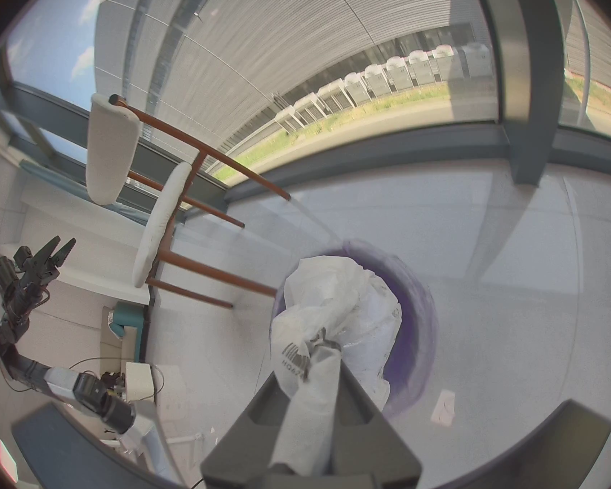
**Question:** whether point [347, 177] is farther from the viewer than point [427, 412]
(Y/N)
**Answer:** Y

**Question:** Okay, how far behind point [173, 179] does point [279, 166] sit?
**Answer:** It's 42 cm farther away.

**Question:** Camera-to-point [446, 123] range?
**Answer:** Looks like 37 cm.

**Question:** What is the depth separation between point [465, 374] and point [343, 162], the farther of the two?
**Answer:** About 34 cm further away.

